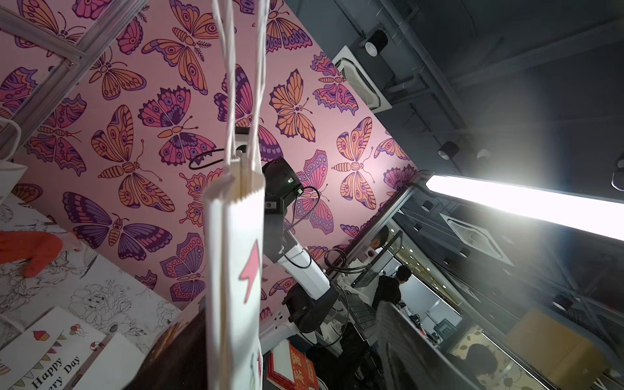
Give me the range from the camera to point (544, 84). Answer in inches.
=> ~61 inches
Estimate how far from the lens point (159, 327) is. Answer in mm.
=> ~625 millimetres
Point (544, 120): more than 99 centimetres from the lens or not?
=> Yes
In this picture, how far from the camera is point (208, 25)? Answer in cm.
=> ~64 centimetres
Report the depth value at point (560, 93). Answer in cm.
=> ~149 centimetres
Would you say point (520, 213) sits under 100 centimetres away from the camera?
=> Yes
